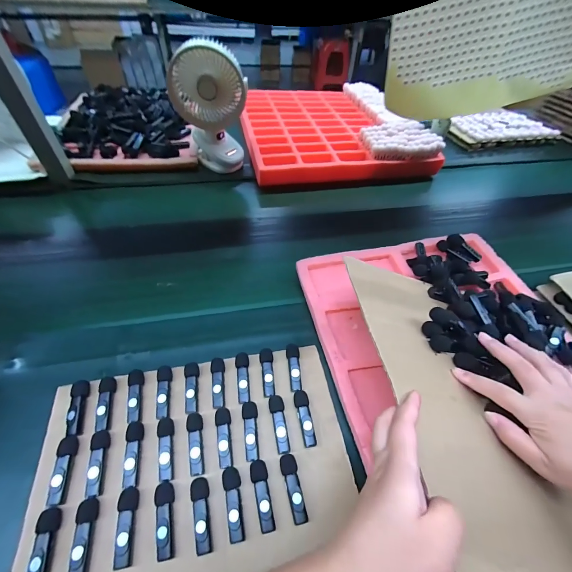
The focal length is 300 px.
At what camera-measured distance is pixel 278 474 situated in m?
0.348

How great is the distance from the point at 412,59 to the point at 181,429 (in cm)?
45.7

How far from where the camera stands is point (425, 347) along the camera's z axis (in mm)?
349

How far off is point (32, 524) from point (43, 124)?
656 mm

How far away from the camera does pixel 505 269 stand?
533 mm

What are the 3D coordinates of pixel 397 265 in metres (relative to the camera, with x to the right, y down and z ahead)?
(0.199, -0.037, 0.528)

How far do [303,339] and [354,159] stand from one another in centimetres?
52.2

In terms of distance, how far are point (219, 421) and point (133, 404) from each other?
10.8 cm

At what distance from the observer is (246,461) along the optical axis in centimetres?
34.6

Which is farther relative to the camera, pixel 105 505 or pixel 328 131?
pixel 328 131

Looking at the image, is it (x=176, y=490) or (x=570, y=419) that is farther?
(x=176, y=490)

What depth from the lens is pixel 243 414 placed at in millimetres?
372

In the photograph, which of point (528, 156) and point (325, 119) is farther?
point (528, 156)

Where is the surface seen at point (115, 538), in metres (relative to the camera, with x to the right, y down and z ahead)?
(-0.168, 0.250, 0.292)

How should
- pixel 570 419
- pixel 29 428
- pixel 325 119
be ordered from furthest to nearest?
pixel 325 119
pixel 29 428
pixel 570 419

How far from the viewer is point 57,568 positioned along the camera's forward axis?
11.30 inches

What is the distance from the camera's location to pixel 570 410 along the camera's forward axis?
0.900ft

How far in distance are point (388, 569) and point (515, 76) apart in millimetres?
411

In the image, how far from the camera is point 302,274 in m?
0.504

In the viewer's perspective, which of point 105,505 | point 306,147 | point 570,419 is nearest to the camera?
point 570,419

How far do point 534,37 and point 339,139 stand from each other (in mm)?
563

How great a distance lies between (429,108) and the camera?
29.5 cm

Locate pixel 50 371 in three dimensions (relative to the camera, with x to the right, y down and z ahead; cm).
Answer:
(-30.3, 11.0, 38.0)
